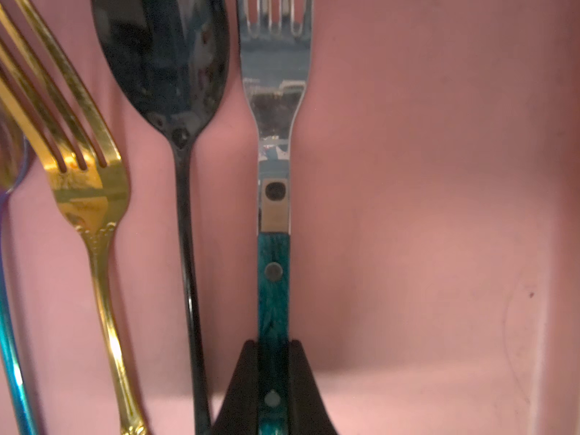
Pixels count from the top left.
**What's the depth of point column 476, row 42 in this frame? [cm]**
Roughly 9.3 cm

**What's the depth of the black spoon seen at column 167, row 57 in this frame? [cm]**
Roughly 7.0 cm

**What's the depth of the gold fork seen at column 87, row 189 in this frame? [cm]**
Roughly 8.0 cm

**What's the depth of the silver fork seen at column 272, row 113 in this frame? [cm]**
Roughly 8.3 cm

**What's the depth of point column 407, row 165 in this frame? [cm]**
Roughly 9.6 cm

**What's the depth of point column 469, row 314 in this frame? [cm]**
Roughly 10.6 cm

